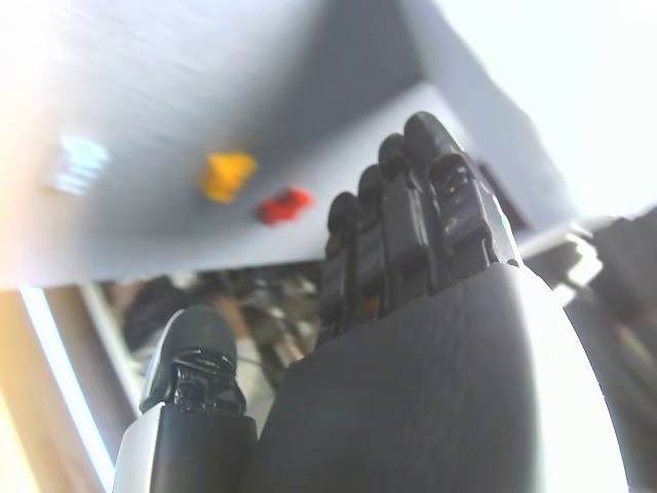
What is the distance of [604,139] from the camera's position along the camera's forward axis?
0.114 m

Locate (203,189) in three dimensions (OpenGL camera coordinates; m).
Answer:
(-0.121, 0.059, -0.276)

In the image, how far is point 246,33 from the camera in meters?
0.170

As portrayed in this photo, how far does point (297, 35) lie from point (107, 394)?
53.0 centimetres

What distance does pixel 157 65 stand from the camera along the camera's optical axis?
0.162 m

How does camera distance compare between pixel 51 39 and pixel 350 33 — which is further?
pixel 350 33

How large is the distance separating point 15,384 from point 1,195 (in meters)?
0.343

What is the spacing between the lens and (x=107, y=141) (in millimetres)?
187

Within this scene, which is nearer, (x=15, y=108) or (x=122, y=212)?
(x=15, y=108)

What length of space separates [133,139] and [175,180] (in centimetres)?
5.5

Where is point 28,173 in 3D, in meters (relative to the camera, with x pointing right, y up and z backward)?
(-0.174, 0.048, -0.178)

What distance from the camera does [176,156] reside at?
22.7 centimetres

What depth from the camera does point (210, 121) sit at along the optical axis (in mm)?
214

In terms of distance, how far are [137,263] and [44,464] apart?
0.269 meters

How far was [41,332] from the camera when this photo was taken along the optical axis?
1.449 ft

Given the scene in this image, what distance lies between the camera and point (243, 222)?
1.241 feet

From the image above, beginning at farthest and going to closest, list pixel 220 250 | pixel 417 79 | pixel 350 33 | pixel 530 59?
pixel 220 250 → pixel 417 79 → pixel 350 33 → pixel 530 59

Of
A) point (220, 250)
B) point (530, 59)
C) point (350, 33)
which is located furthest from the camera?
point (220, 250)

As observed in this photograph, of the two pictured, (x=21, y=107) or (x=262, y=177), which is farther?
(x=262, y=177)

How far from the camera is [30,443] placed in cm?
37.0

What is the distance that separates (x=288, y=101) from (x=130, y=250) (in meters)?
0.198

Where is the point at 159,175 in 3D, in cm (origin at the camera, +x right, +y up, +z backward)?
(-13.4, 6.1, -23.6)
